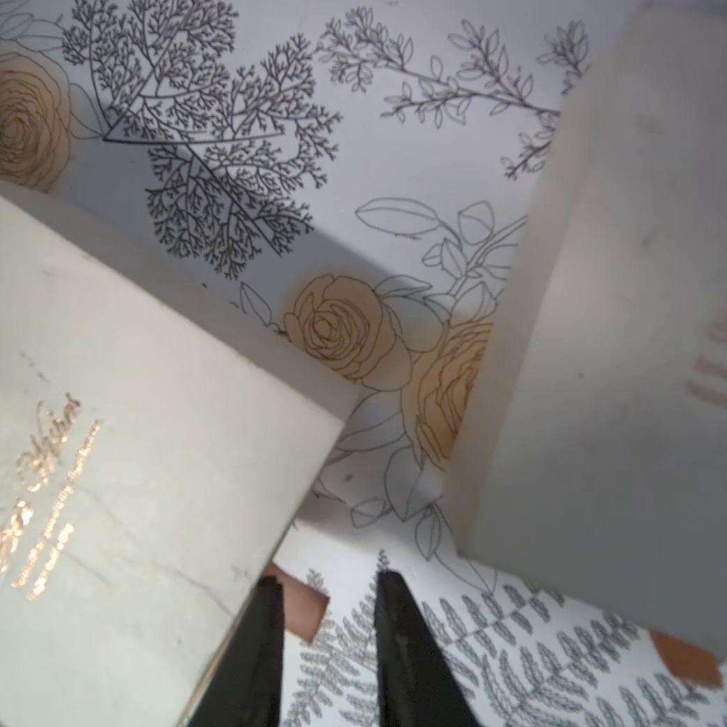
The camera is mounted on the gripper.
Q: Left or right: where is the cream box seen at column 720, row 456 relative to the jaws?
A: Right, I think.
